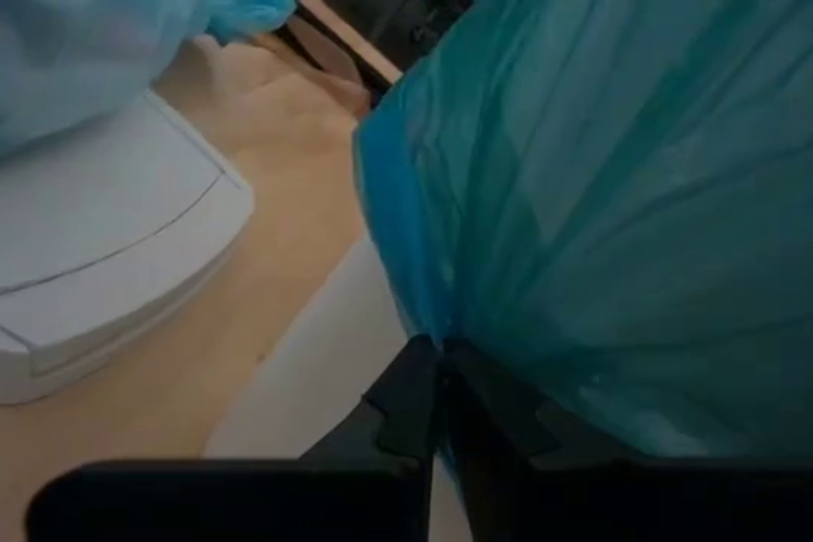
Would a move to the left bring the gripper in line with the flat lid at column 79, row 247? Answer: yes
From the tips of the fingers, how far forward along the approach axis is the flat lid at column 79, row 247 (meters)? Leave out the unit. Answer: 0.110
